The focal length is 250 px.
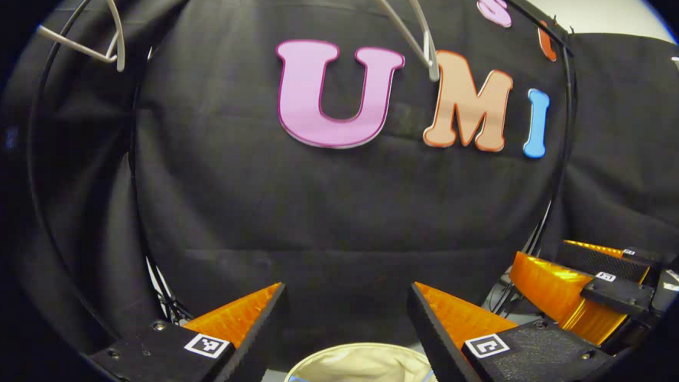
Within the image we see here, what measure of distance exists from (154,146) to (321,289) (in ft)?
1.95

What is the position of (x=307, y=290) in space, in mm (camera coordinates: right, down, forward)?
(-90, 315, 628)

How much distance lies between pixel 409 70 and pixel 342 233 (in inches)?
18.78

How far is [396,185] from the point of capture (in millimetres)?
582

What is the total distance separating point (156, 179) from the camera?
0.44 metres

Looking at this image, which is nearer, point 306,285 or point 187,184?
point 187,184

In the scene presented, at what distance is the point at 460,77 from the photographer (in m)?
0.50

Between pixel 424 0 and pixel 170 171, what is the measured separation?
810 millimetres

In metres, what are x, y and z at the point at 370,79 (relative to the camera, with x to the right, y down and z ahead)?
(0.068, -0.281, 0.489)

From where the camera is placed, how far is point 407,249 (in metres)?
0.64

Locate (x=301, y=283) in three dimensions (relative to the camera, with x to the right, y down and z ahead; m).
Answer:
(-0.104, 0.286, 0.617)

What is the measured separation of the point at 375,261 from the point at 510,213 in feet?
1.57

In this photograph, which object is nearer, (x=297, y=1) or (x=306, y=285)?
(x=297, y=1)

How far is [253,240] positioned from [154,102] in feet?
1.42

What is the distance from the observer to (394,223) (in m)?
0.61

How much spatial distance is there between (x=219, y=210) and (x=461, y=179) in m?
0.62

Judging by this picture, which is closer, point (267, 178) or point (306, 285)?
point (267, 178)

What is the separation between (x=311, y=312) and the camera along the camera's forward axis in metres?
0.66

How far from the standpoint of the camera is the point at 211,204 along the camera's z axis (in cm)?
49.7

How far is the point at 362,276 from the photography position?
0.65 m

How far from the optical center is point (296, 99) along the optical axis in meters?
0.49
